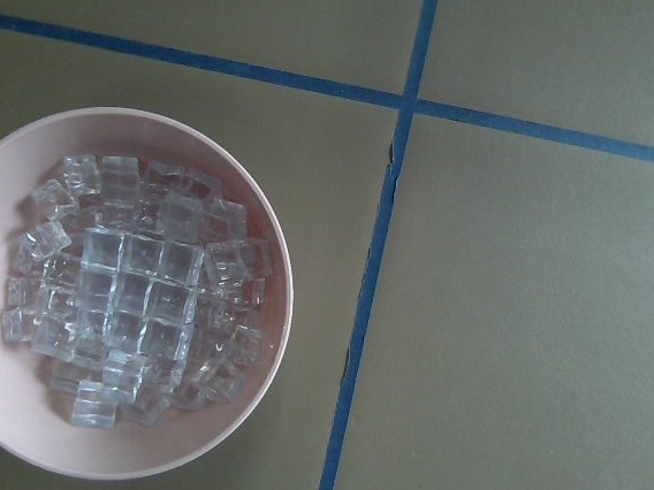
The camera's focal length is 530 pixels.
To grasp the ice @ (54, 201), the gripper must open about 0.02 m.
